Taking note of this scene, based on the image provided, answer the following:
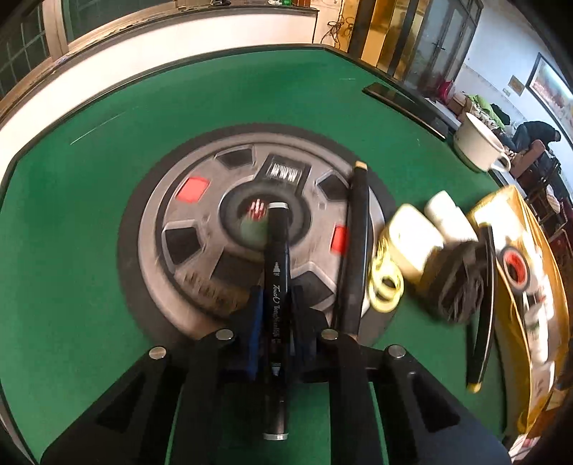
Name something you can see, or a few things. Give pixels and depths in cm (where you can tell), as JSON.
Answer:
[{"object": "wheel mat", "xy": [201, 286], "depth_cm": 12.9}, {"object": "tray", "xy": [516, 215]}]

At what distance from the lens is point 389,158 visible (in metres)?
0.21

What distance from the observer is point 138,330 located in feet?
0.36

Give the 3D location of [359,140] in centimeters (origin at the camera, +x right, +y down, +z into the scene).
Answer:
(9.0, -10.3, 21.4)

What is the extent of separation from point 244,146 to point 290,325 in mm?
157

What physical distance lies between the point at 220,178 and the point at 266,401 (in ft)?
0.52

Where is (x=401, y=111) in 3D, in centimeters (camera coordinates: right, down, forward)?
(19.5, -19.4, 26.6)

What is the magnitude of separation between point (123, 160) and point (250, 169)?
0.452 feet

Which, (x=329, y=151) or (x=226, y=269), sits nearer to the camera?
(x=226, y=269)

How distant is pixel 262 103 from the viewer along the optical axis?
23.5cm

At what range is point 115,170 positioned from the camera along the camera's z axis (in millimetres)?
171

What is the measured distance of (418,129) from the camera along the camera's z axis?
0.25 meters

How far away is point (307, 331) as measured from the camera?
82 millimetres

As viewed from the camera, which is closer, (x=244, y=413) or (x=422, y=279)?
(x=244, y=413)

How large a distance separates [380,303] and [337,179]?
0.347 feet

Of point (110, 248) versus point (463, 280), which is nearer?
point (463, 280)

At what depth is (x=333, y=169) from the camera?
185 mm

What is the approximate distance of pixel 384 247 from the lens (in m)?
0.14
